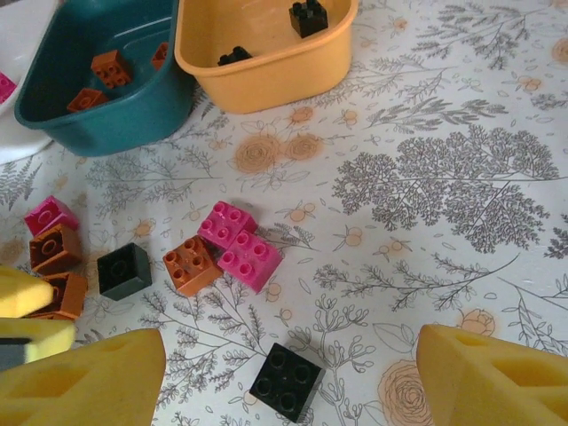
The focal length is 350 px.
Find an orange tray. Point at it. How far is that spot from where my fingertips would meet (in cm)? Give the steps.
Where the fingertips would meet: pixel (290, 344), depth ≈ 9.3 cm
Orange tray: pixel (290, 68), depth ≈ 28.7 cm
Ahead = object depth − fingertip depth = 28.7 − 9.3 = 19.4 cm
Right of the fingertips ≈ 0.2 cm
Down from the fingertips ≈ -15.5 cm
Straight-line distance = √(ahead² + right² + down²) = √(19.4² + 0.2² + (-15.5)²) = 24.8 cm
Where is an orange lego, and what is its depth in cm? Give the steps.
Location: (192, 268)
Opposite edges: (179, 246), (203, 287)
Span in the image = √((203 − 179)² + (287 − 246)²) = 48 px
Physical span ≈ 3.5 cm
Distance from the camera = focal length × physical span ÷ span in the image = 350 × 3.5 ÷ 48 = 25.5 cm
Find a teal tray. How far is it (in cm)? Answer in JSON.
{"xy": [148, 108], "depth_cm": 30.7}
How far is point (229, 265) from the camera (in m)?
0.241
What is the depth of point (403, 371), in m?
0.202
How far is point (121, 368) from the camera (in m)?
0.072
